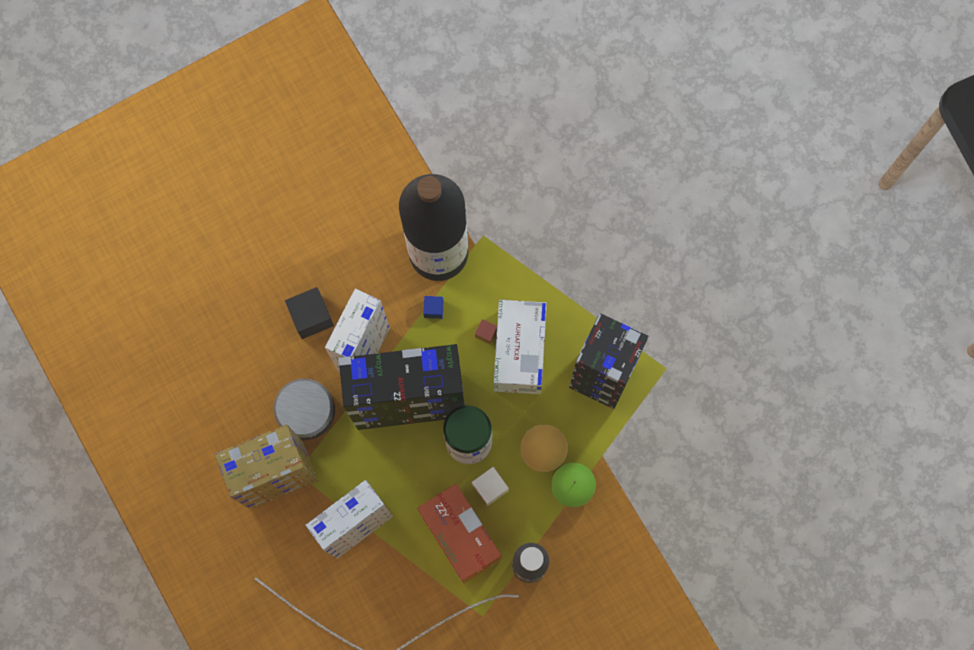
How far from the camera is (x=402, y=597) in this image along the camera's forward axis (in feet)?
6.87

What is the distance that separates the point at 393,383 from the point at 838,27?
159.6cm

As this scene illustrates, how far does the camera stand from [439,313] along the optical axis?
2.15 m

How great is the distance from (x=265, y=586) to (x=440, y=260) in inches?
20.40

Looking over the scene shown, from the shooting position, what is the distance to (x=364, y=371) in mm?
1953

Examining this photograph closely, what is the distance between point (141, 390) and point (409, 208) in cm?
51.3

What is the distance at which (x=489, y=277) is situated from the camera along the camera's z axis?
2.19m

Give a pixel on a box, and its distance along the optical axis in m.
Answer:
(402, 386), 1.948 m

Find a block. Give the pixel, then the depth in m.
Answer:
[309,313], 2.131 m

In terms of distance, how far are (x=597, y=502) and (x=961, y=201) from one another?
1307 millimetres

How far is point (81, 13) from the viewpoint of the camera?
122.99 inches

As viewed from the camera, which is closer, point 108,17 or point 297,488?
point 297,488

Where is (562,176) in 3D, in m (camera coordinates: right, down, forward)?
(0.154, -0.303, 3.039)

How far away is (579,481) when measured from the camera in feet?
6.79

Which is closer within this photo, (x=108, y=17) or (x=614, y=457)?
(x=614, y=457)

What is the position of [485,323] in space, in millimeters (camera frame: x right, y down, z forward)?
(-2, -3, 2152)

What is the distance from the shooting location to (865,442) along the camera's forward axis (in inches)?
114.85

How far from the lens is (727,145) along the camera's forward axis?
10.009ft

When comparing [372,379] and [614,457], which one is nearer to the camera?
[372,379]
